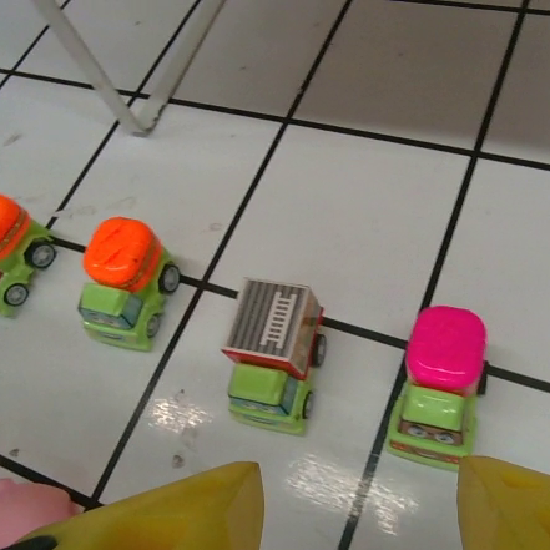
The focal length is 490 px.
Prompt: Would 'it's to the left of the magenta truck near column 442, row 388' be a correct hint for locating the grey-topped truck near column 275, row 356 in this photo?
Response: yes

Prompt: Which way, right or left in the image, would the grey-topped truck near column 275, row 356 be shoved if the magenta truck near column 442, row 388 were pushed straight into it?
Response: left

